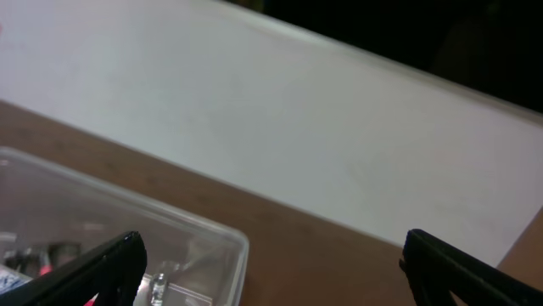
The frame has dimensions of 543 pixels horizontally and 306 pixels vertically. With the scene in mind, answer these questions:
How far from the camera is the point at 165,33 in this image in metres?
0.566

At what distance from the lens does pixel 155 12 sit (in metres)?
0.556

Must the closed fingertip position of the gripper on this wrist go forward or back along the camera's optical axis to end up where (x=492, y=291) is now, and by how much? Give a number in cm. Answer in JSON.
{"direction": "back", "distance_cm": 3.6}

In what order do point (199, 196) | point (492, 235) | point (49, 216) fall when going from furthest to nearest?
point (492, 235) → point (199, 196) → point (49, 216)

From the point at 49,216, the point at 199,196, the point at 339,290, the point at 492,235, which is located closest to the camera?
the point at 49,216

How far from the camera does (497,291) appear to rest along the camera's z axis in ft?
0.188

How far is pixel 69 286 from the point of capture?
62 millimetres

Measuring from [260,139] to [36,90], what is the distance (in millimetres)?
534

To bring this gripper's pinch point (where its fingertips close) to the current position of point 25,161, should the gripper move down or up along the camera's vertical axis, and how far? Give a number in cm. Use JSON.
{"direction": "up", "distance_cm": 2.3}

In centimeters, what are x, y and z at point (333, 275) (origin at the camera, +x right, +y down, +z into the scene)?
(10.8, 20.9, 46.2)

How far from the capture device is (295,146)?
0.604 meters

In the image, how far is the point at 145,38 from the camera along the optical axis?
0.573 m

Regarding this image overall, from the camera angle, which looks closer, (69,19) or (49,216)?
(49,216)

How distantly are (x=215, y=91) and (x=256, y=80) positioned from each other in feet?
0.298

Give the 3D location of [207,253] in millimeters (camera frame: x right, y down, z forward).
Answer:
(-72, 120, 324)

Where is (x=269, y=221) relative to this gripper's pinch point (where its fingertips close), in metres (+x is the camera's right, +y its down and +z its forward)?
(0.001, 0.105, 0.459)

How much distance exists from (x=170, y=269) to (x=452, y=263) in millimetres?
343

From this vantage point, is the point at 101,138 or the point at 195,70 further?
the point at 101,138

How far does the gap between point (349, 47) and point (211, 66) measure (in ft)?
0.924

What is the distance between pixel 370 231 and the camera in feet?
2.115

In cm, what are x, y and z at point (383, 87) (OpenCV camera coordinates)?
(23.0, -13.0, 55.3)

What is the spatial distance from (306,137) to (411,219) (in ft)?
1.015

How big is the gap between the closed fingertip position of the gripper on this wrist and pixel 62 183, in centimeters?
31.9

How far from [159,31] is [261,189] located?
40.4 cm

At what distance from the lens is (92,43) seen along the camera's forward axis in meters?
0.589

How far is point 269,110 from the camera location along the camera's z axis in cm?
58.7

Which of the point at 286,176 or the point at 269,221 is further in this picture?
the point at 286,176
